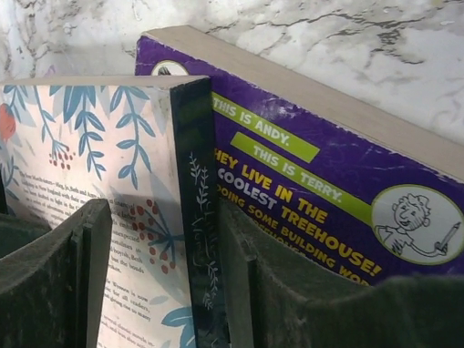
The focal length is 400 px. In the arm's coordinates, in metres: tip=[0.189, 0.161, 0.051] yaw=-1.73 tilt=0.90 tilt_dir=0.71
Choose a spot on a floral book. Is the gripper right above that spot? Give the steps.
Floral book: pixel (89, 146)
Going straight down, the gripper lands at: (162, 207)
Error right in the image ~ -0.030 m
Error up in the image ~ 0.019 m
Image right, in the arm's axes = (cos(yaw), sin(yaw)) = (cos(-1.73), sin(-1.73)) = (-0.159, -0.987)
Image up, in the arm's axes = (-sin(yaw), cos(yaw)) = (0.987, -0.159)
Move = error right * image right + error up * image up = -0.030 * (-0.159, -0.987) + 0.019 * (0.987, -0.159) = (0.024, 0.027) m
Target = tip + move = (0.189, 0.161) + (0.024, 0.027) = (0.213, 0.188) m
Length of the move = sqrt(0.024**2 + 0.027**2) = 0.036 m
Lined up (within 0.02 m)? 0.036 >= 0.02, so no
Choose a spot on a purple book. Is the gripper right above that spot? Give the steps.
Purple book: pixel (335, 183)
Going straight down, the gripper lands at: (162, 207)
Error right in the image ~ 0.056 m
Error up in the image ~ 0.021 m
Image right, in the arm's axes = (cos(yaw), sin(yaw)) = (cos(-1.73), sin(-1.73)) = (-0.159, -0.987)
Image up, in the arm's axes = (-sin(yaw), cos(yaw)) = (0.987, -0.159)
Move = error right * image right + error up * image up = 0.056 * (-0.159, -0.987) + 0.021 * (0.987, -0.159) = (0.012, -0.059) m
Target = tip + move = (0.189, 0.161) + (0.012, -0.059) = (0.201, 0.102) m
Length of the move = sqrt(0.012**2 + (-0.059)**2) = 0.060 m
Lined up (within 0.02 m)? 0.060 >= 0.02, so no
